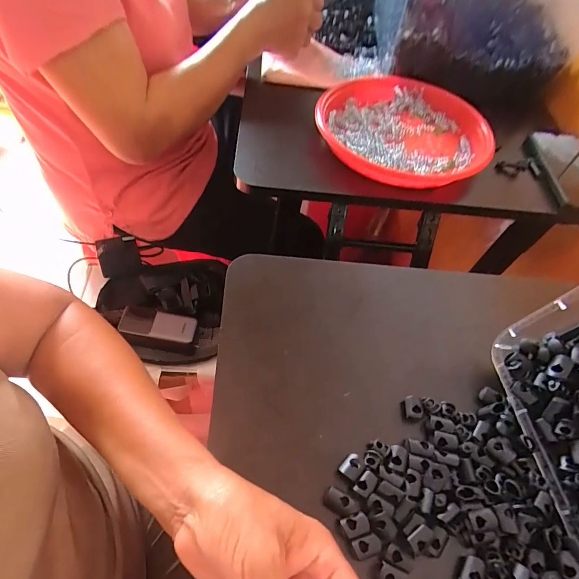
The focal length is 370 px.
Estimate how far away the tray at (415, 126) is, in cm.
51.8
